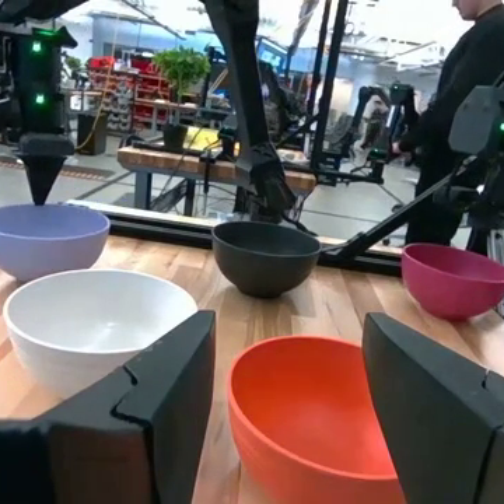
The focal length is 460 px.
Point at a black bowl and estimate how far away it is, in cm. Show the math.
Location: (276, 256)
Edge pixels: (215, 256), (314, 265)
Size in the image = √((314 − 215)² + (265 − 256)²) = 99 px
Actual size ≈ 12.7 cm
Depth = focal length × actual size / size in the image = 460 × 12.7 / 99 = 59.0 cm
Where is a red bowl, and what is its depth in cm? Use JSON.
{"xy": [457, 280], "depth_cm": 58.0}
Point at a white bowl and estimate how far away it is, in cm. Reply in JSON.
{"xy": [87, 315], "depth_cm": 44.4}
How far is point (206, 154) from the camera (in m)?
1.83
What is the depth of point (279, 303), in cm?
61.0
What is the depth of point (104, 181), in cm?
438.1
